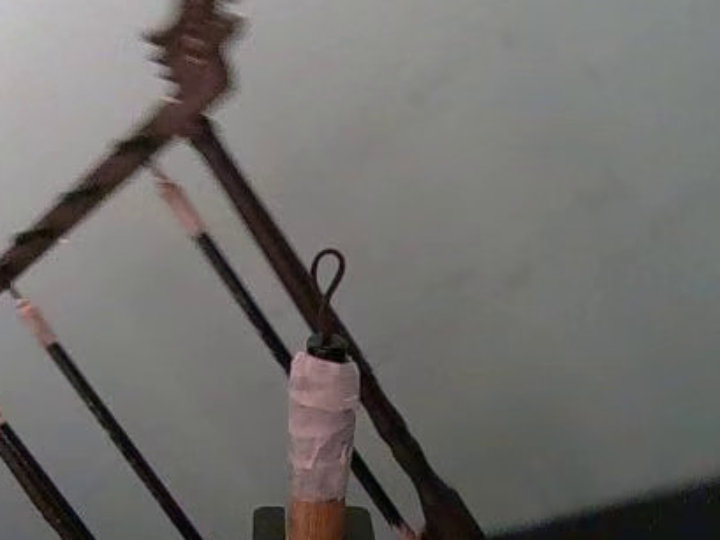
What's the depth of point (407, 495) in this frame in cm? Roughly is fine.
52 centimeters
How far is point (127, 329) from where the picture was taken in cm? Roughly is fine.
56 centimeters
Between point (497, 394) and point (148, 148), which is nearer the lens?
Point (148, 148)
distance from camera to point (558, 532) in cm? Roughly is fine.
47 centimeters
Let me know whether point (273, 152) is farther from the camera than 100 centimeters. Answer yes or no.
No
